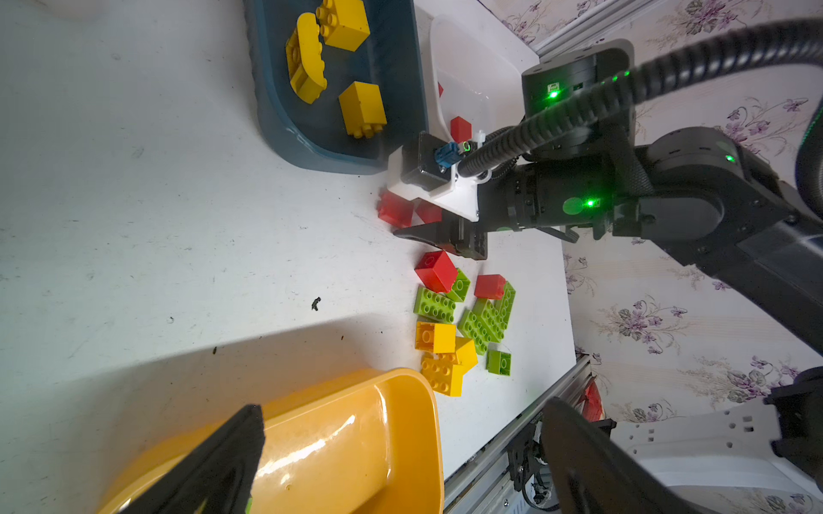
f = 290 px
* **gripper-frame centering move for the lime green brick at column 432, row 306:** Right: 0.033 m and down: 0.132 m.
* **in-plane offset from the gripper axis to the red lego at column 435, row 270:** Right: 0.034 m and down: 0.084 m.
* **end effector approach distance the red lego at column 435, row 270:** 0.237 m.
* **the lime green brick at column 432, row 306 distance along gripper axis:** 0.235 m.
